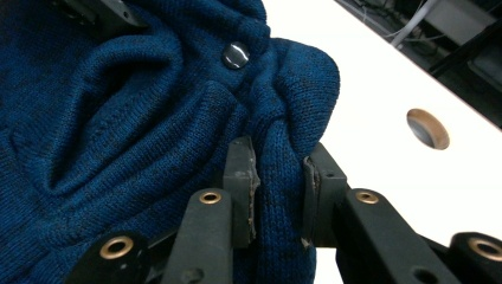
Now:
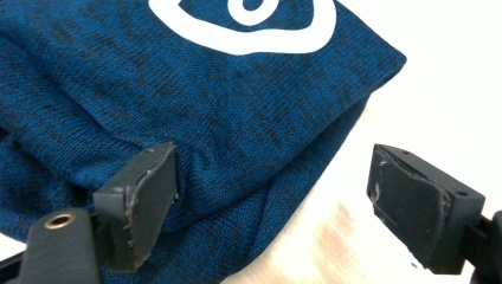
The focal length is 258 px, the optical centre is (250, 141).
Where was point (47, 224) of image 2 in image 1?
on the gripper
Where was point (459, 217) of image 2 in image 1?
on the gripper
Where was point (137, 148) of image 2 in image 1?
moved
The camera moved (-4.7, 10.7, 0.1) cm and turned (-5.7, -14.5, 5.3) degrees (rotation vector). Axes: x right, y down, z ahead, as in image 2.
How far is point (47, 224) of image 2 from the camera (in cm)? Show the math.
In image 1: it moves with the camera, so can't triangulate
Depth by eye ≈ 5.7 cm
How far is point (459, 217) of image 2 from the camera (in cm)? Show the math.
In image 1: it moves with the camera, so can't triangulate
Depth by eye ≈ 6.2 cm
